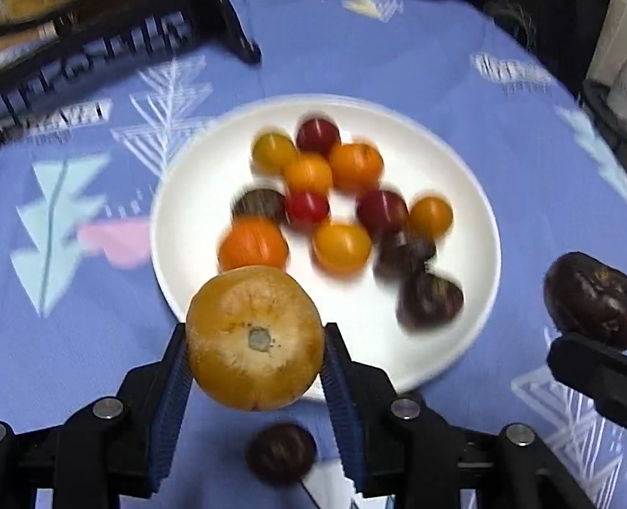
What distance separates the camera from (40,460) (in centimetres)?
5.9

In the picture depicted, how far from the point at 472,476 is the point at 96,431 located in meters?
0.079

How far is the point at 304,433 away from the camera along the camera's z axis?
0.214 m

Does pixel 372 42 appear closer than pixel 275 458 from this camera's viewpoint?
No

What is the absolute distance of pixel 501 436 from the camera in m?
0.073

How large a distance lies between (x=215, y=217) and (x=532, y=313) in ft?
0.869

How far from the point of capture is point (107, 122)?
35.2cm

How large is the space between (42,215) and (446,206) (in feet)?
1.105

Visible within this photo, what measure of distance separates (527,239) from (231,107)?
0.312 metres

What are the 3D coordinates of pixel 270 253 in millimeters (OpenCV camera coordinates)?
(-26, -1, 241)

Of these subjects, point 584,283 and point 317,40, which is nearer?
point 584,283

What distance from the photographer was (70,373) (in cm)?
22.7

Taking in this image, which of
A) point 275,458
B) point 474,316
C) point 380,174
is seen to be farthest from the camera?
point 380,174

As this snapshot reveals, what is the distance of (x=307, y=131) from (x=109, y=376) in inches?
9.36

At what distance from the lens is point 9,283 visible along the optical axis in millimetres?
252

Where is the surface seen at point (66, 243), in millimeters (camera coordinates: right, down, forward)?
(-201, -7, 275)

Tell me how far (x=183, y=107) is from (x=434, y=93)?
27.6cm

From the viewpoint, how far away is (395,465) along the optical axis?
2.73 inches

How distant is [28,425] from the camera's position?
0.660 ft

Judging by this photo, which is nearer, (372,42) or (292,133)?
(292,133)

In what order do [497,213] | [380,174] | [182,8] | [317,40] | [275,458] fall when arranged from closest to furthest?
1. [275,458]
2. [380,174]
3. [497,213]
4. [182,8]
5. [317,40]

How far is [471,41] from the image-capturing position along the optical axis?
1.569ft

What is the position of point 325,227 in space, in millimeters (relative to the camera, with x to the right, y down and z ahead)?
(8, -18, 262)
